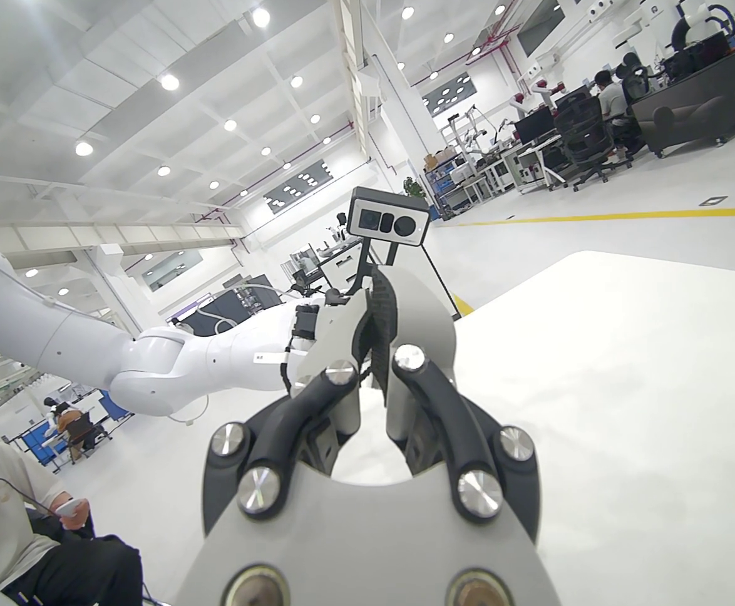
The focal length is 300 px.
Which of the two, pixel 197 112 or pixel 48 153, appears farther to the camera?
pixel 197 112

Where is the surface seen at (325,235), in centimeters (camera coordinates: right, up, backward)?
(-81.8, 136.7, -599.7)

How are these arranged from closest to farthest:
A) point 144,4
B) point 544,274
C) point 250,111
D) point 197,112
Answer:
point 544,274 < point 144,4 < point 197,112 < point 250,111

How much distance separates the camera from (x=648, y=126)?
2720 millimetres

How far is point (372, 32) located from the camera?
3.773 m

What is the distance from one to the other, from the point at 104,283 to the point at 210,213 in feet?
8.290

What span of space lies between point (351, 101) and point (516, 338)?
6.322 meters

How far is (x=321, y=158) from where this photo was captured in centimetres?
594.5

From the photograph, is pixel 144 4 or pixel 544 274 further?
pixel 144 4

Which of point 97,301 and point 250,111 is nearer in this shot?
point 250,111

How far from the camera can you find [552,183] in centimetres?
382.5

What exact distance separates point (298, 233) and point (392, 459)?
19.696ft

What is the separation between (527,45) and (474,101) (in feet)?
5.327

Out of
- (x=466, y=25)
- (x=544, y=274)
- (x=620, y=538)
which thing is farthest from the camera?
(x=466, y=25)

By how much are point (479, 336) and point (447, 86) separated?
7024mm

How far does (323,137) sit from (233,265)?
3.223 meters

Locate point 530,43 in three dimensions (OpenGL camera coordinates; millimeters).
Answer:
(3316, 5224, -5561)

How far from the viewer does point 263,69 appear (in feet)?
11.975

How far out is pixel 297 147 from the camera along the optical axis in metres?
5.868

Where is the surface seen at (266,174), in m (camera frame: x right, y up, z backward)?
(-2.107, 2.700, -6.074)

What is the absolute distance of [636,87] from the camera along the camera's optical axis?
2.803m

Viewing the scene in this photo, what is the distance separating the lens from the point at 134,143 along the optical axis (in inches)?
138.07

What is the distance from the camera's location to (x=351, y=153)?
19.449 ft
